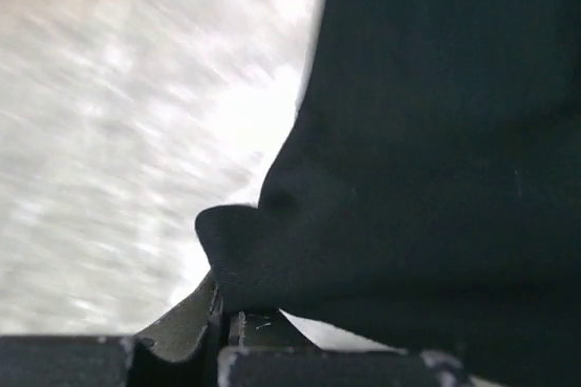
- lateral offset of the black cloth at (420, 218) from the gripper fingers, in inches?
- right by 3.2 inches
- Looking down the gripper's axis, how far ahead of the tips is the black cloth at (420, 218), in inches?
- 1.6 inches
